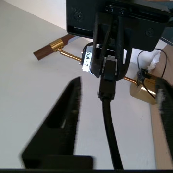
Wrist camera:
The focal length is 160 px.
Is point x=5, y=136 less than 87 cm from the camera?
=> Yes.
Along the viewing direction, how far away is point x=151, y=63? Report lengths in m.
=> That's 0.742 m.
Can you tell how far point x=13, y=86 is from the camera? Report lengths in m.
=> Estimated at 0.494 m.
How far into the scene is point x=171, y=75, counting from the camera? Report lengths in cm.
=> Roughly 58.2 cm from the viewpoint.
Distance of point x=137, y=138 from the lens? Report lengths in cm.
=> The depth is 51.6 cm.
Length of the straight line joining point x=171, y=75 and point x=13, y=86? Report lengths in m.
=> Straight line: 0.558 m.
